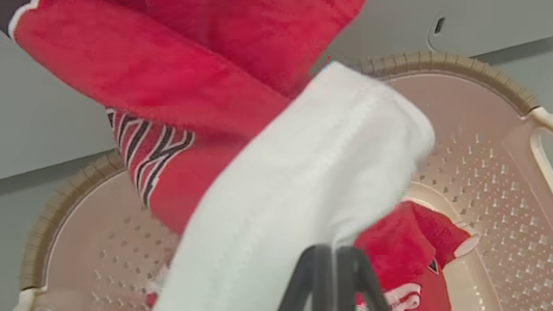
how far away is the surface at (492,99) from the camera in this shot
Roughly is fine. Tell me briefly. From the viewpoint of this photo, the surface at (492,99) is 10 in away.
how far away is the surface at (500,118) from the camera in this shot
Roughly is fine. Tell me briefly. In camera coordinates, the surface at (500,118) has a depth of 10 in.
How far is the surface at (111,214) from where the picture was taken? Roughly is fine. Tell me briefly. Along the camera's viewing axis, the surface at (111,214) is 11 in out.
